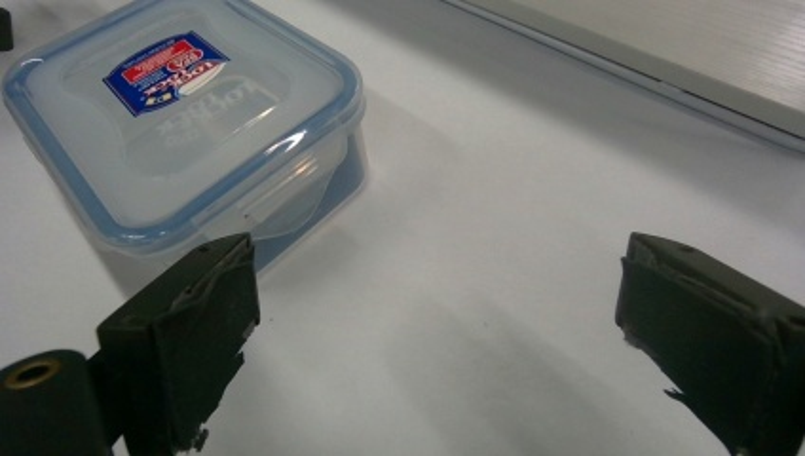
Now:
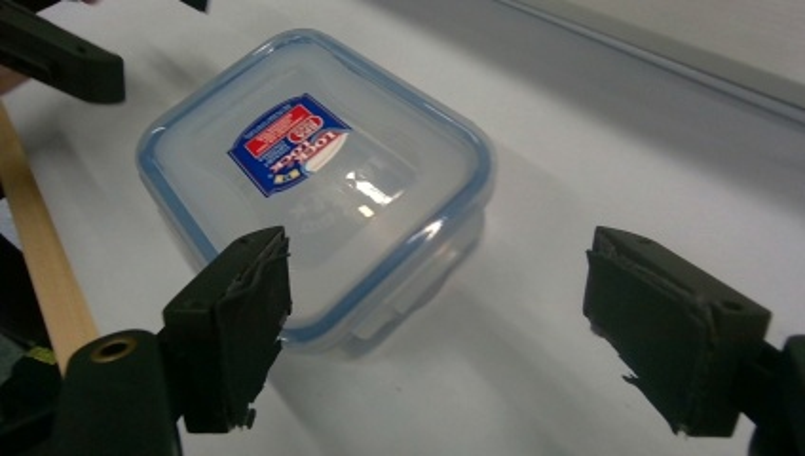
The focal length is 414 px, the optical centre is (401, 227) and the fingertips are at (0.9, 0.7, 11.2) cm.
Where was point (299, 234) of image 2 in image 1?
[162, 148]
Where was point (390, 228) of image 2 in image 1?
[252, 141]
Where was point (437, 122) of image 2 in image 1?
[312, 54]
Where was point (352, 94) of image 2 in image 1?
[236, 32]
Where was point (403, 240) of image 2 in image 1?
[263, 149]
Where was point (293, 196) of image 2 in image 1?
[162, 115]
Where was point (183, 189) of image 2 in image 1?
[49, 112]
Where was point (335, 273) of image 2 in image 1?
[192, 179]
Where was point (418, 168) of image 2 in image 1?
[287, 90]
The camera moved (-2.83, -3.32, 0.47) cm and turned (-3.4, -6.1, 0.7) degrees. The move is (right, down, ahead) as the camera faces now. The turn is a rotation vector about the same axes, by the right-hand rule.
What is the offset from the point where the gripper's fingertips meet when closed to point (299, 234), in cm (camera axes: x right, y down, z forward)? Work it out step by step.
Match in image 1: (162, 148)
Lens distortion: small
Corrected for the turn = (162, 148) rotated by (3.4, 6.1, -0.7) degrees = (214, 130)
Shift in y = 130 − 234 = -104 px
Pixels from centre = 130 − 227 = -97 px
Depth = (focal length × move down − pixels from centre × move ahead) ÷ shift = (414 × (-3.32) − (-97) × 0.47) ÷ (-104) = (-1374.48 − (-45.59)) ÷ (-104) = -1328.89 ÷ (-104) = 12.8 cm
Right of the camera = (x − centre x) × depth ÷ focal length = (299 − 401) × 12.8 ÷ 414 = -3.2 cm
Down from the camera = (y − centre y) × depth ÷ focal length = (234 − 227) × 12.8 ÷ 414 = 0.2 cm
Offset = (right, down, depth) − fingertips = (-3.2, 0.2, 12.8) − (0.9, 0.7, 11.2) = (-4.1, -0.5, 1.6) cm
Between the fingers? no
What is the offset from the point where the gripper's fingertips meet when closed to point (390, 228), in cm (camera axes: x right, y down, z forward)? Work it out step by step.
Match in image 1: (252, 141)
Lens distortion: small
Corrected for the turn = (252, 141) rotated by (3.4, 6.1, -0.7) degrees = (297, 120)
Shift in y = 120 − 228 = -108 px
Pixels from centre = 120 − 227 = -107 px
Depth = (focal length × move down − pixels from centre × move ahead) ÷ shift = (414 × (-3.32) − (-107) × 0.47) ÷ (-108) = (-1374.48 − (-50.29)) ÷ (-108) = -1324.19 ÷ (-108) = 12.3 cm
Right of the camera = (x − centre x) × depth ÷ focal length = (390 − 401) × 12.3 ÷ 414 = -0.3 cm
Down from the camera = (y − centre y) × depth ÷ focal length = (228 − 227) × 12.3 ÷ 414 = 0.0 cm
Offset = (right, down, depth) − fingertips = (-0.3, 0.0, 12.3) − (0.9, 0.7, 11.2) = (-1.2, -0.7, 1.1) cm
Between the fingers? maybe
